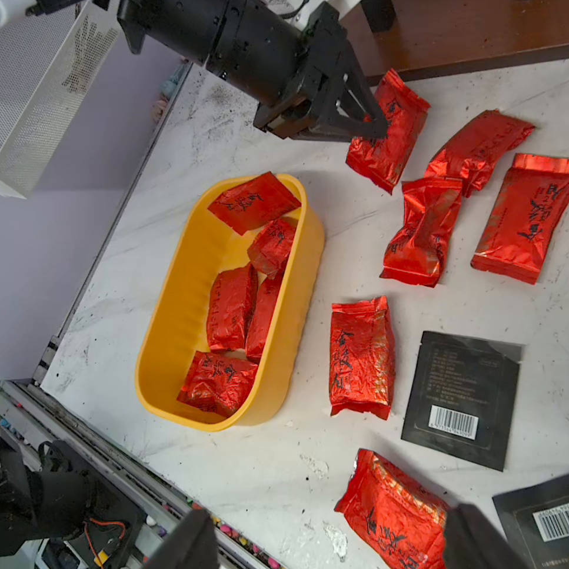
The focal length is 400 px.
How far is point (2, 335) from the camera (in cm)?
63.0
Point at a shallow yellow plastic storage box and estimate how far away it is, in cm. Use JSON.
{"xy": [210, 247], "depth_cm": 47.8}
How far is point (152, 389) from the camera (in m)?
0.404
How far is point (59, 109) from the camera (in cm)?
52.6
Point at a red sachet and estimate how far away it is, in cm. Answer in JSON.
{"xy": [395, 514], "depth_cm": 28.6}
